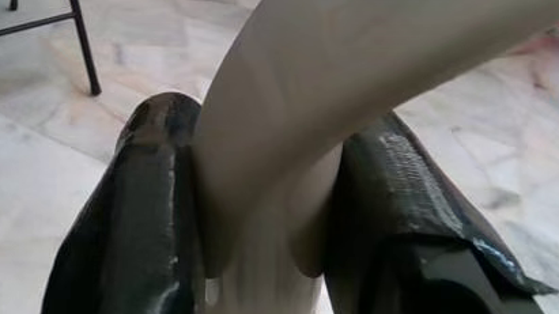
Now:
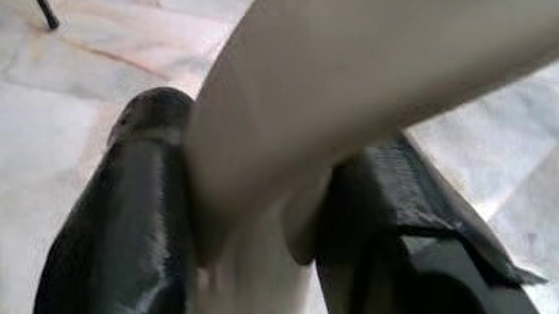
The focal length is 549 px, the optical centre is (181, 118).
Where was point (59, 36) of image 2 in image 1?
[99, 102]
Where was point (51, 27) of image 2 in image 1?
[92, 93]
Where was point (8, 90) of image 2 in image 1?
[40, 142]
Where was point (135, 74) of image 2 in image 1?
hidden
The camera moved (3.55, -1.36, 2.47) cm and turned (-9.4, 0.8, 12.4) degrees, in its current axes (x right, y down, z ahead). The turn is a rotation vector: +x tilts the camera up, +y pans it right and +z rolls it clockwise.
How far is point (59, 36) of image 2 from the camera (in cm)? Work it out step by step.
Match in image 1: (99, 102)
Lens distortion: small
Corrected for the turn = (99, 102) rotated by (9.4, -0.8, -12.4) degrees = (78, 31)
Parallax in x = 78 - 59 = 19 px
Pixels from centre = 78 - 181 = -103 px
Depth = (focal length * move right - pixels from centre * move ahead) / parallax = (549 * 3.55 - (-103) * 2.47) / 19 = (1948.95 - (-254.41)) / 19 = 2203.36 / 19 = 116.0 cm
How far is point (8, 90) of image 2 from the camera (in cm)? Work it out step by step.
Match in image 1: (40, 142)
Lens distortion: small
Corrected for the turn = (40, 142) rotated by (9.4, -0.8, -12.4) degrees = (30, 83)
Parallax in x = 30 - 8 = 22 px
Pixels from centre = 30 - 181 = -151 px
Depth = (focal length * move right - pixels from centre * move ahead) / parallax = (549 * 3.55 - (-151) * 2.47) / 22 = (1948.95 - (-372.97)) / 22 = 2321.92 / 22 = 105.5 cm
